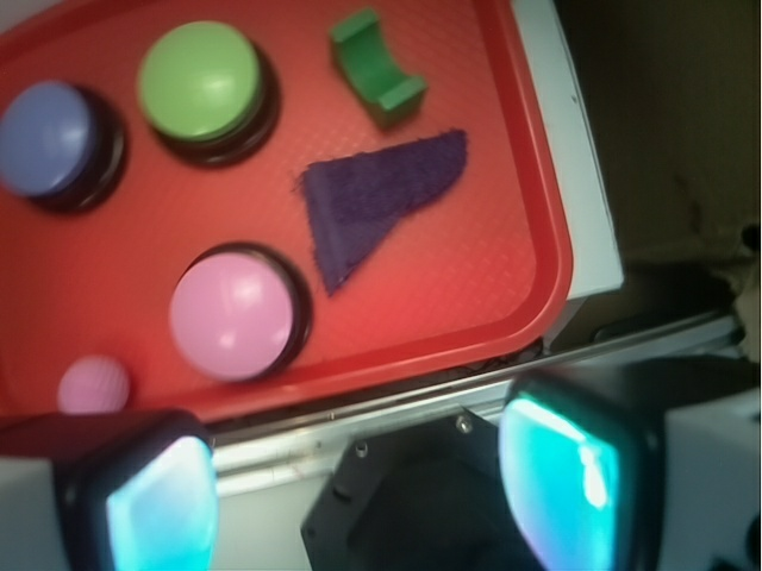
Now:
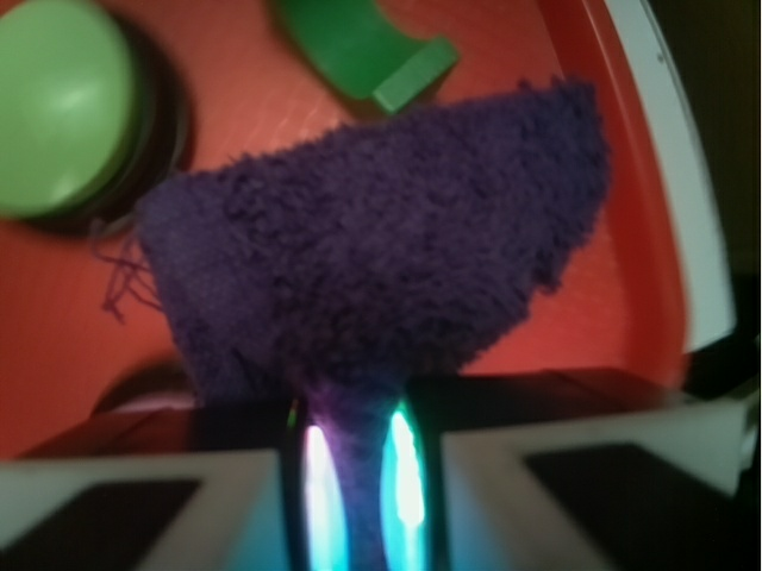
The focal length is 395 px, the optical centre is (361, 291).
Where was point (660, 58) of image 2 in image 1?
[574, 99]
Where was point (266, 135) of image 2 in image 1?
[318, 120]
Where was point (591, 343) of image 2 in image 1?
[508, 275]
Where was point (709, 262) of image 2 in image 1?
[601, 234]
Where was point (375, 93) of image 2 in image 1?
[380, 99]
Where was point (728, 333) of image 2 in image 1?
[619, 286]
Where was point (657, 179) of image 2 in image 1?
[552, 168]
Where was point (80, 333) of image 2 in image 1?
[188, 223]
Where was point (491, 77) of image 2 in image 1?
[456, 102]
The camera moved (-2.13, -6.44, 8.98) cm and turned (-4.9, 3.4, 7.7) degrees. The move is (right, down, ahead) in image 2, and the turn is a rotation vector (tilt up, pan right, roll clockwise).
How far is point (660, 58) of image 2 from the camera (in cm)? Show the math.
Match in image 1: (574, 99)
Lens distortion: too large to triangulate
Estimated depth ≈ 14.9 cm
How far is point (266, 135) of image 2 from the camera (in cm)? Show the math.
Match in image 1: (318, 120)
Lens distortion: small
Without the rotation = (318, 120) rotated by (4.9, -3.4, -7.7) degrees = (266, 86)
Parallax in y = 86 - 135 = -49 px
Pixels from centre = 86 - 291 = -205 px
Depth = (focal length × move down - pixels from centre × move ahead) / parallax = (395 × (-6.44) - (-205) × 8.98) / (-49) = (-2543.8 - (-1840.9)) / (-49) = -702.9 / (-49) = 14.3 cm
